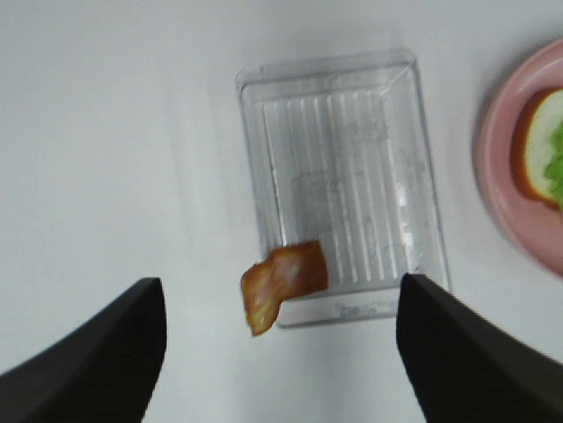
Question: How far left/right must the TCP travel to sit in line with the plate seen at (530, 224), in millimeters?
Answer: Approximately 208mm to the right.

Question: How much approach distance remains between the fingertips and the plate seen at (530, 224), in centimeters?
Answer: Approximately 22.1cm.

